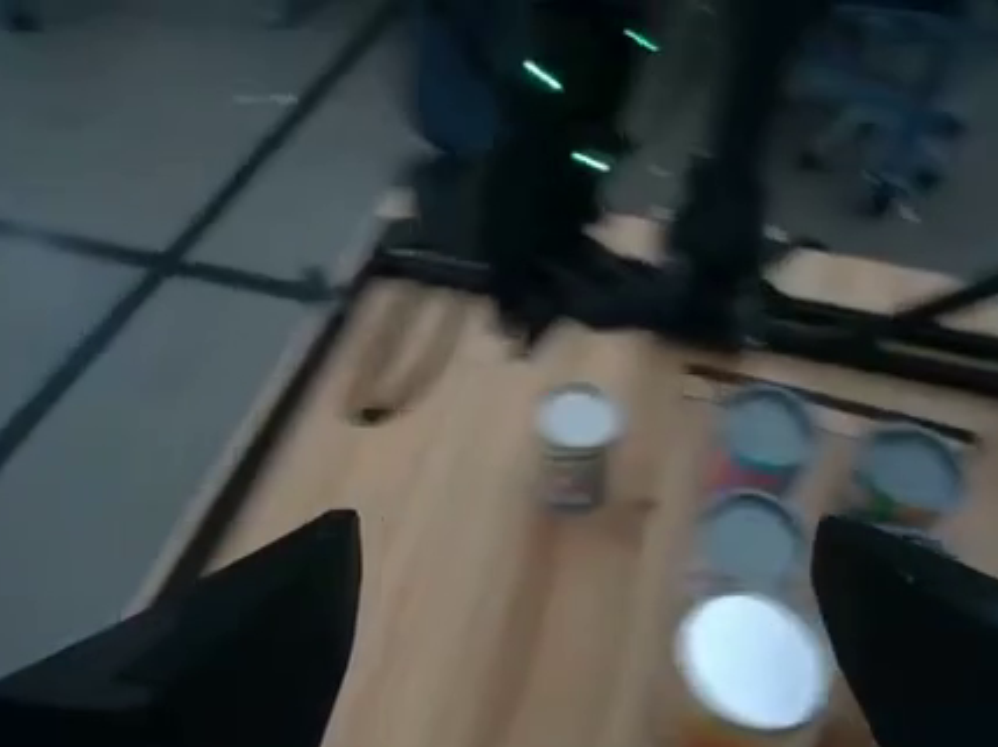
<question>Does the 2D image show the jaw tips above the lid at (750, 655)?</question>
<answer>Yes</answer>
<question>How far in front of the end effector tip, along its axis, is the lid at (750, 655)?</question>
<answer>~0.187m</answer>
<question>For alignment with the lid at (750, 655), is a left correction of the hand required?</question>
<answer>No</answer>
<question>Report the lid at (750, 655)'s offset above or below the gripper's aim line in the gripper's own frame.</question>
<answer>Down: 0.157m</answer>
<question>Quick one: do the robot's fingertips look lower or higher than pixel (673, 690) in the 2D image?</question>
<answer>Higher</answer>
